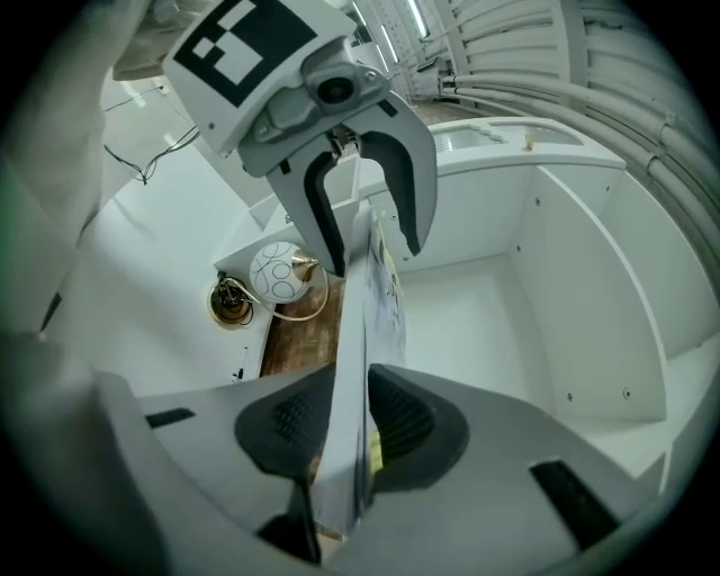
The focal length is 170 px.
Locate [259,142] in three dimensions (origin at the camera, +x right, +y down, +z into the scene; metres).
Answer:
(-0.059, -0.084, 0.076)

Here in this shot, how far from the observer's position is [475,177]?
0.703 feet

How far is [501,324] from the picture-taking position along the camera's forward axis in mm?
286

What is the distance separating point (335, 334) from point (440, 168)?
18.50 inches

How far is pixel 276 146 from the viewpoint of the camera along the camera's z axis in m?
0.08

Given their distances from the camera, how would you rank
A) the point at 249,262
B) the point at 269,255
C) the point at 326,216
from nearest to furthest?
the point at 326,216, the point at 269,255, the point at 249,262

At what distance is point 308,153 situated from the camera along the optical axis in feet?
0.28

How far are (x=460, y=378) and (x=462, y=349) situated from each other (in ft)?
0.19

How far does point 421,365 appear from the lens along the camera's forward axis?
31.7cm

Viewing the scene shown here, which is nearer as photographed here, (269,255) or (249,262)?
(269,255)

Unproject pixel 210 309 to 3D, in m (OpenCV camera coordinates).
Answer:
(-0.419, 0.079, 0.396)

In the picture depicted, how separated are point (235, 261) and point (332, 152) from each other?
45.9 cm

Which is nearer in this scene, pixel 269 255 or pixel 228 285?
pixel 269 255

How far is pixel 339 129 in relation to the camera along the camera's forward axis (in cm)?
8.3

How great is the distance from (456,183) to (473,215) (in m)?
0.08

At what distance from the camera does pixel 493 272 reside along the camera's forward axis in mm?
343

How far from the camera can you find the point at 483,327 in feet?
0.99
